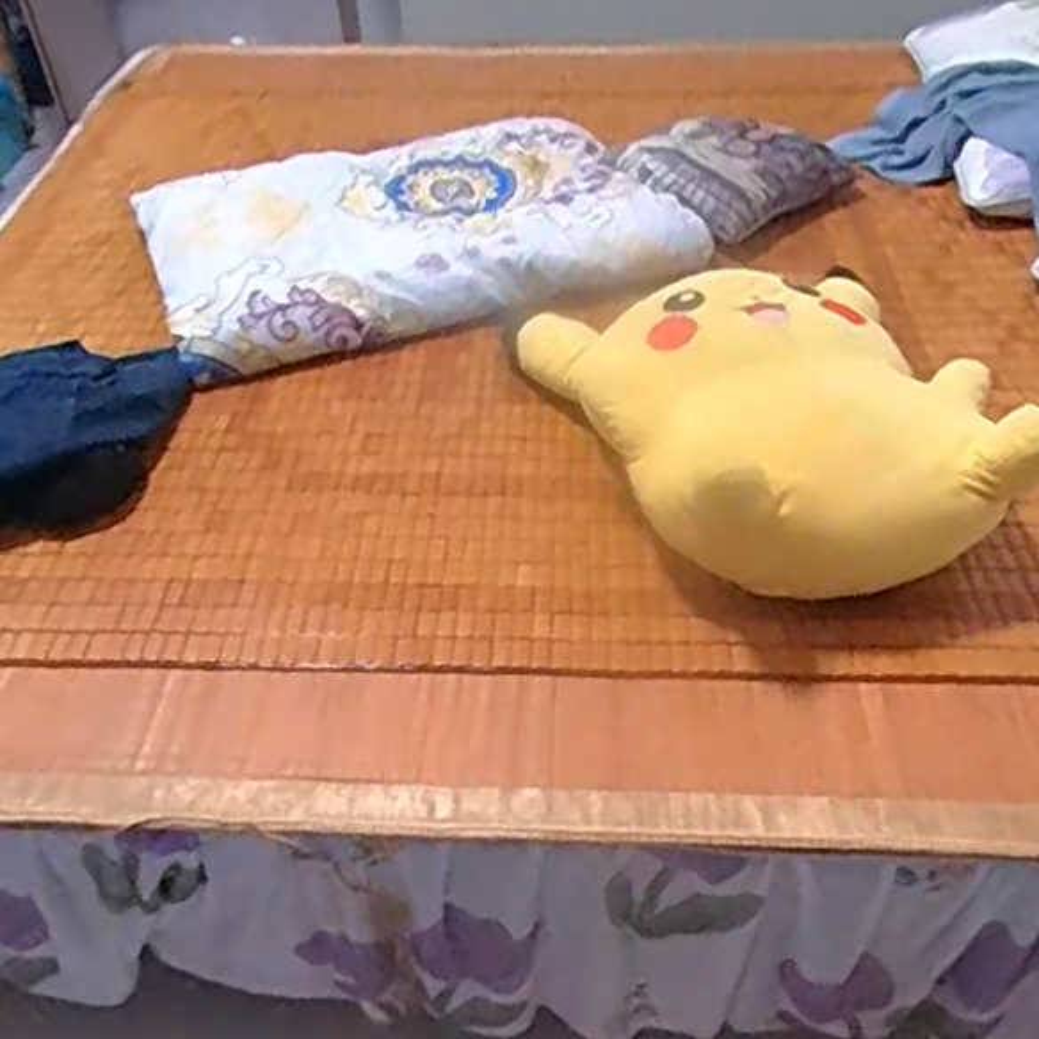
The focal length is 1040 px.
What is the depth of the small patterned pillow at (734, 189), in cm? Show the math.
Edge pixels: (617, 167), (850, 167)
Physical size: about 35.4 cm
Size in pixels = 850 - 617 = 233 px
Distance = focal length * physical size / size in pixels = 1040 * 35.4 / 233 = 158.0 cm
